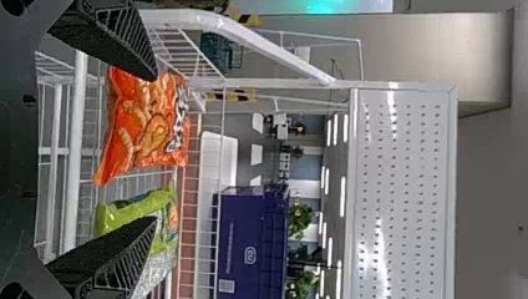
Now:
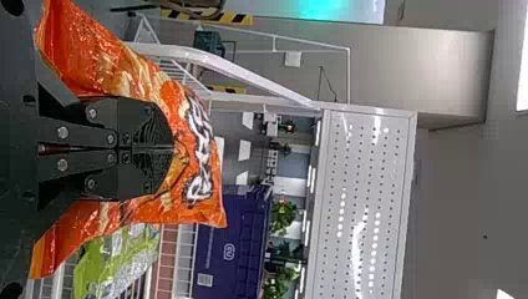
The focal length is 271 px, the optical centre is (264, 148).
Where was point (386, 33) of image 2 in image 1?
[399, 20]
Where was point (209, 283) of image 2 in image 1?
[231, 289]
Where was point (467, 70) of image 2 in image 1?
[487, 52]
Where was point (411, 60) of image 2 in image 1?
[426, 47]
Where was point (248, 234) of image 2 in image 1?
[269, 236]
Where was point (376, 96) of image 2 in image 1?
hidden
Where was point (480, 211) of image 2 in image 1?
[512, 200]
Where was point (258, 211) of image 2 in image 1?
[278, 211]
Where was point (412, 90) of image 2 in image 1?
[429, 78]
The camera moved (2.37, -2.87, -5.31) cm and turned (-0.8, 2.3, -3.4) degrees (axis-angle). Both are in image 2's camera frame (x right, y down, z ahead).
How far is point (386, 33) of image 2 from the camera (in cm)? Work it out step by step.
In image 1: (399, 20)
Lens distortion: small
Without the rotation = (399, 20) rotated by (0.8, -2.3, 3.4) degrees = (394, 26)
Shift in x = 394 − 386 = 8 px, too small to triangulate
Depth ≈ 216.1 cm
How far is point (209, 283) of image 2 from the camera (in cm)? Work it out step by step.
In image 1: (231, 289)
Lens distortion: small
Without the rotation = (231, 289) rotated by (0.8, -2.3, 3.4) degrees = (212, 283)
Shift in x = 212 − 209 = 3 px, too small to triangulate
Depth ≈ 119.3 cm
